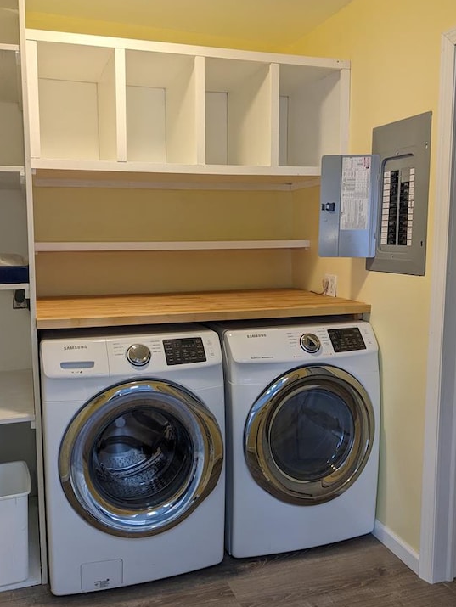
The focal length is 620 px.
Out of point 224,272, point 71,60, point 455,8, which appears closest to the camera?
point 455,8

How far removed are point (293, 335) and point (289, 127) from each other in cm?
131

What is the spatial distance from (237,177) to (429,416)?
4.35 ft

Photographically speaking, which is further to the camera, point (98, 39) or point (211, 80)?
point (211, 80)

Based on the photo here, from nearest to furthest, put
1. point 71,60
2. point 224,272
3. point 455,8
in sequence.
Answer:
point 455,8
point 71,60
point 224,272

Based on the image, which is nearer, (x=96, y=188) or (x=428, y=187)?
(x=428, y=187)

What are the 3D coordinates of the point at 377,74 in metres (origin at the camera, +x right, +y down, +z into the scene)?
(0.61, -0.94, 2.57)

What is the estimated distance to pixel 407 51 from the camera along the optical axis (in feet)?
7.79

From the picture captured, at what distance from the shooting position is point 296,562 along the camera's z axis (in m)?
2.48

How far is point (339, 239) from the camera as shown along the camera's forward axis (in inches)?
104

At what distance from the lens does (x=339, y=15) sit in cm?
282

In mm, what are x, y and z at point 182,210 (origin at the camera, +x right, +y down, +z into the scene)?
(-230, -476, 3173)

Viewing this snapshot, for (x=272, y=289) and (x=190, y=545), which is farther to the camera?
(x=272, y=289)

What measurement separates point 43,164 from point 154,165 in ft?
1.41

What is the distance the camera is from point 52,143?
291 centimetres

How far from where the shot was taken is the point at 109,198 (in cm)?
304

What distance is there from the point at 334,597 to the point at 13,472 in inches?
53.6

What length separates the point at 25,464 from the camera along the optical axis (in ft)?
8.24

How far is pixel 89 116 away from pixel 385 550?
2.36 meters

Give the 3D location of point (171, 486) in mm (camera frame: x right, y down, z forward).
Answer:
(-221, 709, 2372)

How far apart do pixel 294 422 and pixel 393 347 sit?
1.68 ft

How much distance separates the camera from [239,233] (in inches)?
130

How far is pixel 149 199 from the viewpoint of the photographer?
10.2ft
